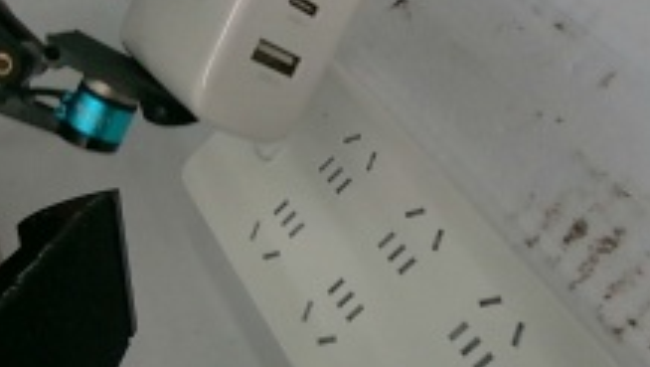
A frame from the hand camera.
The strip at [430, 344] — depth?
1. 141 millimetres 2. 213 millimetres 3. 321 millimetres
2.

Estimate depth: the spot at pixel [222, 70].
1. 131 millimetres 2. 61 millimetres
1.

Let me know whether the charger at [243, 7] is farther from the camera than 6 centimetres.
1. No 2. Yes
2.

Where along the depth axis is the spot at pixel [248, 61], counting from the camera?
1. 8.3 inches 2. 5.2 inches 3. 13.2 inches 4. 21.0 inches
2.

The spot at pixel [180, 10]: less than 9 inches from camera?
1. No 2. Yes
2.

